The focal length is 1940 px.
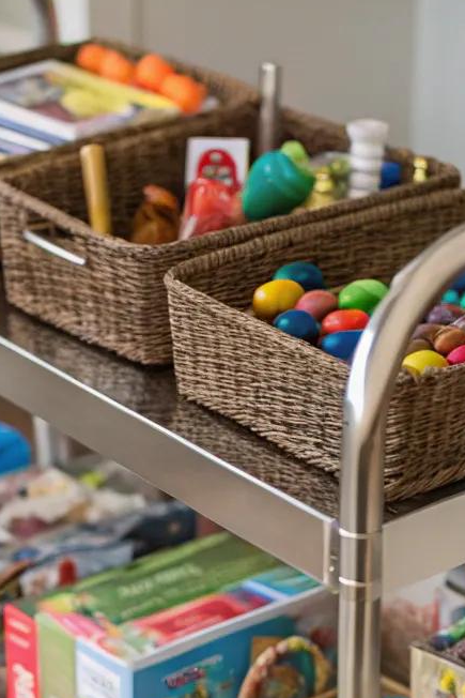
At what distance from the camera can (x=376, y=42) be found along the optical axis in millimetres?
2152

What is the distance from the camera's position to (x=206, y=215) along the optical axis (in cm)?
153

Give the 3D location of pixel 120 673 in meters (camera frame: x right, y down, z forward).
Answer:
(-0.09, 0.26, 1.52)

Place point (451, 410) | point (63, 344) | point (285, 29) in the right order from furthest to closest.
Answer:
point (285, 29)
point (63, 344)
point (451, 410)

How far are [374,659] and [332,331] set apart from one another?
249 mm

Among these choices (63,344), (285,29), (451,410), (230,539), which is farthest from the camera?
(285,29)

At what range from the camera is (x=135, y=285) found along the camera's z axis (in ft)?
4.56

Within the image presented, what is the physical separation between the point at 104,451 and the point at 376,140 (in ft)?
1.17

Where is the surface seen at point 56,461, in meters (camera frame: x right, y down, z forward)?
(-0.19, 0.12, 2.09)

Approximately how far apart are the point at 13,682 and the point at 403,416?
613 mm

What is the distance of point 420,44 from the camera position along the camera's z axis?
7.13 feet

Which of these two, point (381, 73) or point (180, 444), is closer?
point (180, 444)

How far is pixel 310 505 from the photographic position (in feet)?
3.93

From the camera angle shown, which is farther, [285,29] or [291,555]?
[285,29]

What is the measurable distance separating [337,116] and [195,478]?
0.94 meters

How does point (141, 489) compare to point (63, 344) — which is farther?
point (141, 489)

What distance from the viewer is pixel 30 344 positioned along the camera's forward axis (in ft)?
4.79

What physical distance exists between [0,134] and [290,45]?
498 mm

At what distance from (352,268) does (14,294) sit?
10.4 inches

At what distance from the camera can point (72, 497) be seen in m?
1.88

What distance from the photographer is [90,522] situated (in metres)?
1.86

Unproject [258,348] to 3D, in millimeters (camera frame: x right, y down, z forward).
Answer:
(17, 0, 1266)

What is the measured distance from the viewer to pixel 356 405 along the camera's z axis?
1.11m
